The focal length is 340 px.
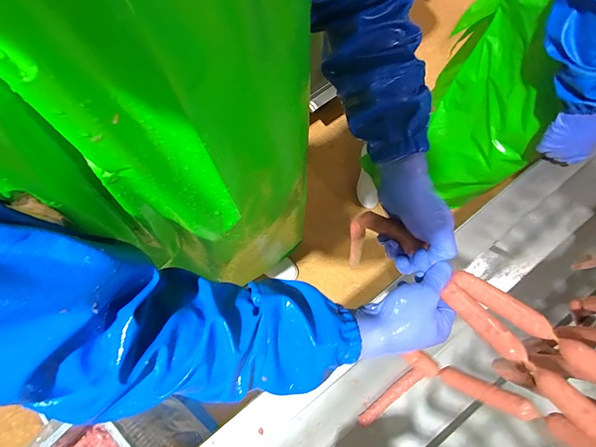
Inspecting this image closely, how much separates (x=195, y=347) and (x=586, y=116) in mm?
742

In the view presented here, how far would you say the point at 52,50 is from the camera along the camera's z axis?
0.143 metres

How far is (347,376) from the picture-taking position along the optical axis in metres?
0.693

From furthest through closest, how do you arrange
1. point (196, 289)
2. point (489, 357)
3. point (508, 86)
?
point (508, 86) > point (489, 357) > point (196, 289)

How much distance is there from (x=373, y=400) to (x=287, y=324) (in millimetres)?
518

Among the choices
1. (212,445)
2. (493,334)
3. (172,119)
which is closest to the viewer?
(172,119)

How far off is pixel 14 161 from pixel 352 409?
72.1cm

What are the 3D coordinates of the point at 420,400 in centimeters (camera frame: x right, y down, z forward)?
(25.2, 36.5, 70.7)

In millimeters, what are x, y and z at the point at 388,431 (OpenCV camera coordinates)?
(183, 422, 695)

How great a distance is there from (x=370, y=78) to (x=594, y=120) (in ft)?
1.720

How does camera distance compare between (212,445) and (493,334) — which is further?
(212,445)

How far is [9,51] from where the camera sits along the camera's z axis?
13.4cm

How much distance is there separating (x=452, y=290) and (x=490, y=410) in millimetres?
433

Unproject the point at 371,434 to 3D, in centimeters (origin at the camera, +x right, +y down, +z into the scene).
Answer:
(14.9, 43.0, 69.9)

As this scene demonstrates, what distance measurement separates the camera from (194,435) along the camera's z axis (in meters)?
1.000

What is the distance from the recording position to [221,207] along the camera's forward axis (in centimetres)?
29.1

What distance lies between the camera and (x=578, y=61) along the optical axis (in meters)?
0.550

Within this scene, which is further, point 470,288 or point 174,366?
point 470,288

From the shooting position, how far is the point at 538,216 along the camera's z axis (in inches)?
30.66

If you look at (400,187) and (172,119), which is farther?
(400,187)

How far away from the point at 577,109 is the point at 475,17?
37.6cm

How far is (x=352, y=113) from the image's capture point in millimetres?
389

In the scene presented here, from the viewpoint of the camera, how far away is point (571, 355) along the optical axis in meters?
0.310
